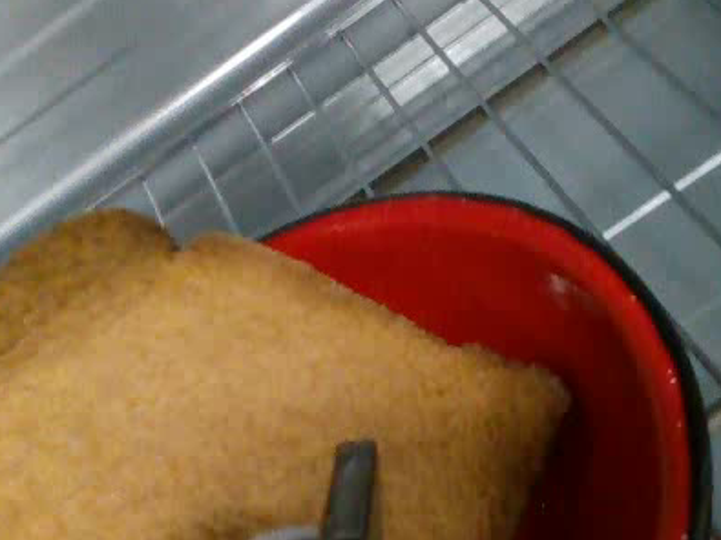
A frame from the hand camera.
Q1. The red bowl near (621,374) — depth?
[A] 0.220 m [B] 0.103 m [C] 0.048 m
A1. A

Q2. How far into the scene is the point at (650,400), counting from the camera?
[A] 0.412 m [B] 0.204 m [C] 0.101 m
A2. B

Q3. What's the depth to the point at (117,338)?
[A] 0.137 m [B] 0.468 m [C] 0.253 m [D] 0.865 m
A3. C

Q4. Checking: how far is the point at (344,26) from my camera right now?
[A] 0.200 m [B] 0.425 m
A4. B

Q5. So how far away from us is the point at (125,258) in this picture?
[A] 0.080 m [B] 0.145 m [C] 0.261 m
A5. C

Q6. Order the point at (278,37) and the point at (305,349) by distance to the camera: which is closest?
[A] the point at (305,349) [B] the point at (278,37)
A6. A

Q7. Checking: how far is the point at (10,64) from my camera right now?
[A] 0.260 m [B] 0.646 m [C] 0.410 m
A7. C

